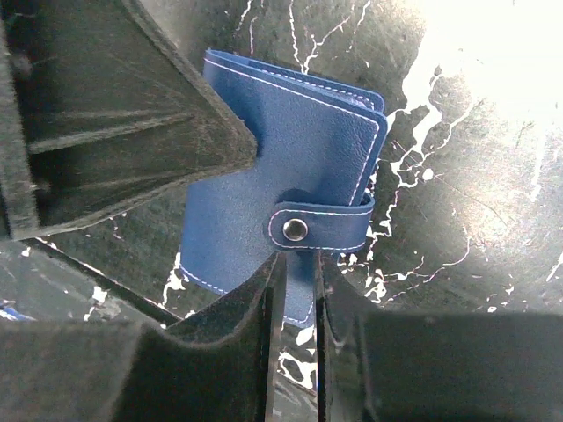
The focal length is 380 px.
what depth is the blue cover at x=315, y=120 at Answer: 5.7 inches
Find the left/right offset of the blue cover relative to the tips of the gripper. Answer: Right 0.3 inches
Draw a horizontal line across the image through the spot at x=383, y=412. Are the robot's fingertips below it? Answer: No
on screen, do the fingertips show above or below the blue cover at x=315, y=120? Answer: Below
